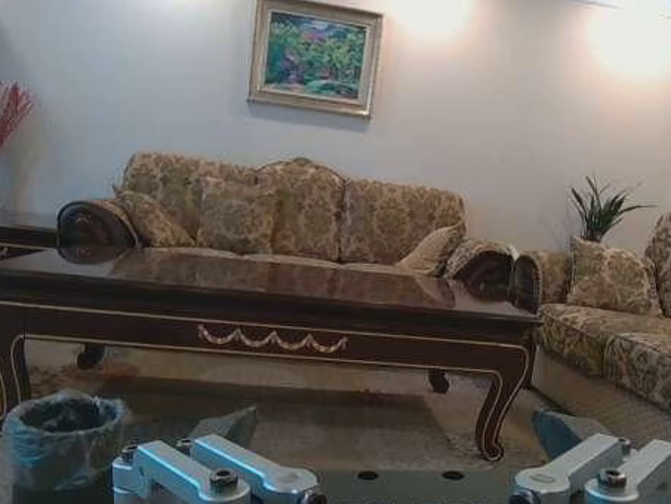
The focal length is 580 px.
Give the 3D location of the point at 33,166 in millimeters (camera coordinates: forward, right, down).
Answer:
(3667, -1841, -515)

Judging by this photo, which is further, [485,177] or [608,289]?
[485,177]

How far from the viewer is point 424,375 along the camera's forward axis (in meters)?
2.736

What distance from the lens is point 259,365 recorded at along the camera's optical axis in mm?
2606

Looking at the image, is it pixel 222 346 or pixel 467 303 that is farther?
pixel 467 303

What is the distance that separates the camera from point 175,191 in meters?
3.438

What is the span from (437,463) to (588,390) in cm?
76.5

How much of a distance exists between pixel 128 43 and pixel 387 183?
178.2cm

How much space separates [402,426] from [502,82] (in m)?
2.627

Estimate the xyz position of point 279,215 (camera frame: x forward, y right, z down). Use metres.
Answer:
(3.492, -0.330, -0.211)

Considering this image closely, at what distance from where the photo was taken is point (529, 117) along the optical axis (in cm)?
389.5

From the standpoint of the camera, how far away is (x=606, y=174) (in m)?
3.979

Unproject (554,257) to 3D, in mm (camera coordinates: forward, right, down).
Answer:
(2769, 1066, 26)

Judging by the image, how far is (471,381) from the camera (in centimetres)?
262.6

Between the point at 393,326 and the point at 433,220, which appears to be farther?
the point at 433,220

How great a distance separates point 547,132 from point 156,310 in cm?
309.2

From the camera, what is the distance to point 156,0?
3.642 meters

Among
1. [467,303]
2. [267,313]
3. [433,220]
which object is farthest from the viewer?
[433,220]

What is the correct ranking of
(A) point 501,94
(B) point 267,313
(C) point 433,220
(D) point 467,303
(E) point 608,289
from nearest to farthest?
(B) point 267,313, (D) point 467,303, (E) point 608,289, (C) point 433,220, (A) point 501,94

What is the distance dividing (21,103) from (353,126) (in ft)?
6.508

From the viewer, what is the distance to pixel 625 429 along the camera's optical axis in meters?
1.946

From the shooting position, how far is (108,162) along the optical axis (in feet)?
12.150

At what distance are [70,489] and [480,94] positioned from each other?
340.7cm
